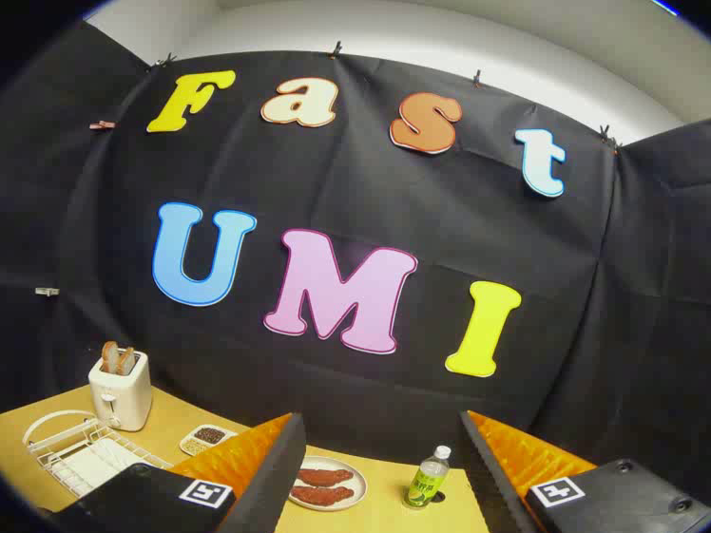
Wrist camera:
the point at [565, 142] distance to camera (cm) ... 78.7
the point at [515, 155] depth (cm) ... 79.8
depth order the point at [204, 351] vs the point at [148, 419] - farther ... point at [204, 351]
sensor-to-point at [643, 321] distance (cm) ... 59.0
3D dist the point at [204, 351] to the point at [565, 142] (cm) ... 134.7
